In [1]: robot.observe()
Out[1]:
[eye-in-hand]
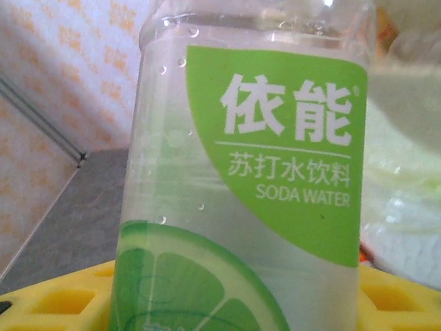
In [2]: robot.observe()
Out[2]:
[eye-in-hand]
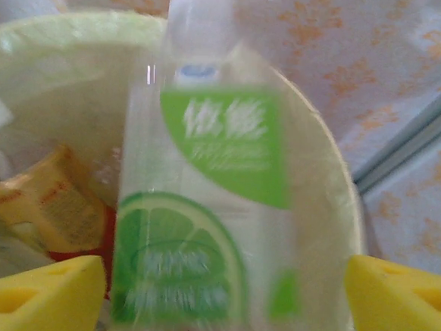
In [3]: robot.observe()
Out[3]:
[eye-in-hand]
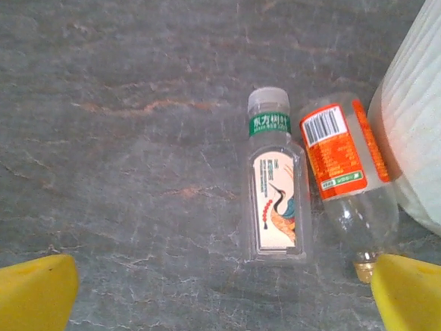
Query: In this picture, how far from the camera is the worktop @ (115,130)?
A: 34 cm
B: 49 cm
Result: A
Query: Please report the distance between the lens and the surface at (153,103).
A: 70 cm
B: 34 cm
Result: B
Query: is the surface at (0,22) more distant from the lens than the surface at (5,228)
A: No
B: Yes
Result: B
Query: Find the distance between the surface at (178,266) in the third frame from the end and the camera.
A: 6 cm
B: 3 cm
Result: A
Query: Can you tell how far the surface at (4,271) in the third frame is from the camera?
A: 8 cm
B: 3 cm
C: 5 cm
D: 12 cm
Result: A
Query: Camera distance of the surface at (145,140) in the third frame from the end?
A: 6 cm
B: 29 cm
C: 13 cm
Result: A
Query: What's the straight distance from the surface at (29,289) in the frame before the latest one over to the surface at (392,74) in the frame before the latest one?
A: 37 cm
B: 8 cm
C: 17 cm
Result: A
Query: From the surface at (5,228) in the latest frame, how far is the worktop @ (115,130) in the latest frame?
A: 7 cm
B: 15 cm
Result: B
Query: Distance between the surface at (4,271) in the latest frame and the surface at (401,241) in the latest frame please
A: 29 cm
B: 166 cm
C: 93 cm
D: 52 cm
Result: A
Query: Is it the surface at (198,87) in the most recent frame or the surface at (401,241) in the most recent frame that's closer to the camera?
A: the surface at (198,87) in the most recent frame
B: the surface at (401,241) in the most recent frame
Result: B
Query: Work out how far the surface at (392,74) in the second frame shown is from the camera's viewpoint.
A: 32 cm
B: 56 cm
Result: A
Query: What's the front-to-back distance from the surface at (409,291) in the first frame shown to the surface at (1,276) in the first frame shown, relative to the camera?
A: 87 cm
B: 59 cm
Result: B
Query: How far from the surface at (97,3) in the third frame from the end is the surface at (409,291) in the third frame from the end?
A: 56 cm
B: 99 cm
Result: A
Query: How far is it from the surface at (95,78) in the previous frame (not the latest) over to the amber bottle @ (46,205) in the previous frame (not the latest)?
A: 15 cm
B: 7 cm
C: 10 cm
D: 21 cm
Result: C
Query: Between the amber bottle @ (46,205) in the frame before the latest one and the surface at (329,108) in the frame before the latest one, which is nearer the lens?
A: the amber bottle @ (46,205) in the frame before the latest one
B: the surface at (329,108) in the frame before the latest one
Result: A
